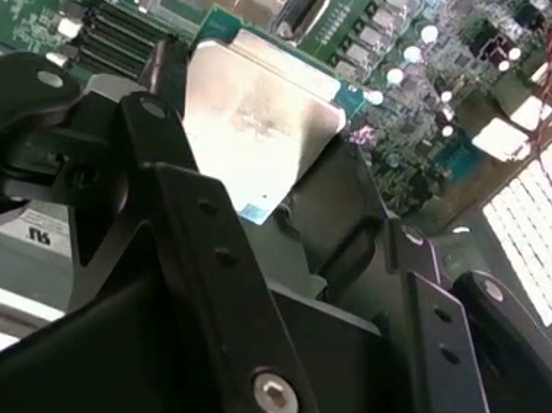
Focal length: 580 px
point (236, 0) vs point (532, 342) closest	Point (532, 342).
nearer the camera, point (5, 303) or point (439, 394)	Point (439, 394).
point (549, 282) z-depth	0.261 metres.
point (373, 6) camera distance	0.273 metres.
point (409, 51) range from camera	0.282 metres.
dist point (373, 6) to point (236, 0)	0.065 metres.
